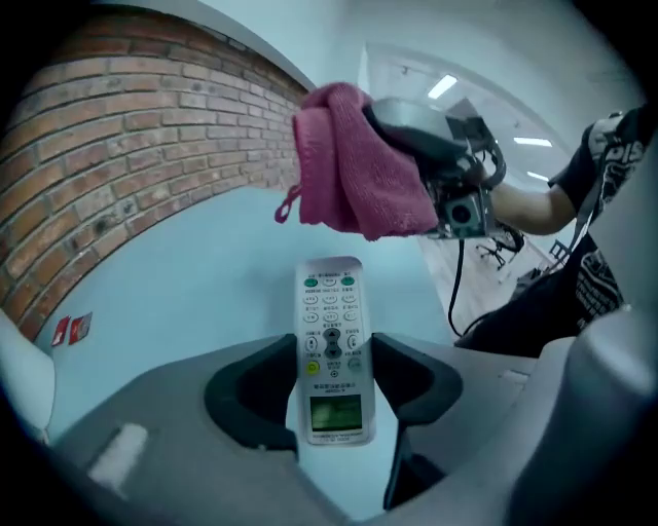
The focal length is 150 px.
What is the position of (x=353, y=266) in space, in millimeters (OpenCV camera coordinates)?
(14, 6, 102)

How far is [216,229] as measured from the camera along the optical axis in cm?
35.1

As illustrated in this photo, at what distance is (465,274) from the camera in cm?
170.2

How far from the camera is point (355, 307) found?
0.094m

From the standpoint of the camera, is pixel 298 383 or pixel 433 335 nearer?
pixel 298 383

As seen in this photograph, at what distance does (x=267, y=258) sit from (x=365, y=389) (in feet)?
0.914

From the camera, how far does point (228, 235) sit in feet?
1.108

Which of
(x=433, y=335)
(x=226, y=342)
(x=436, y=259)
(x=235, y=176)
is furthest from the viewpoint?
(x=436, y=259)

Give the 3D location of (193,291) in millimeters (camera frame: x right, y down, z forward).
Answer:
(-228, 55, 203)

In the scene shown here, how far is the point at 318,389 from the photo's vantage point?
0.240 ft

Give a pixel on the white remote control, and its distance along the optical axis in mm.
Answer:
(331, 335), 87 mm

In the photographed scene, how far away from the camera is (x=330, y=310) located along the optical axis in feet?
0.307

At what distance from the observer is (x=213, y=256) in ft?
0.900

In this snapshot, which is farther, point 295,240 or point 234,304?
point 295,240

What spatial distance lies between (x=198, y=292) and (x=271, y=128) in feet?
3.190

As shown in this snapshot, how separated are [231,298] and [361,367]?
21.7 centimetres

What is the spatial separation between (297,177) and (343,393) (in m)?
1.450

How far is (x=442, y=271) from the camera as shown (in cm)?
168.7
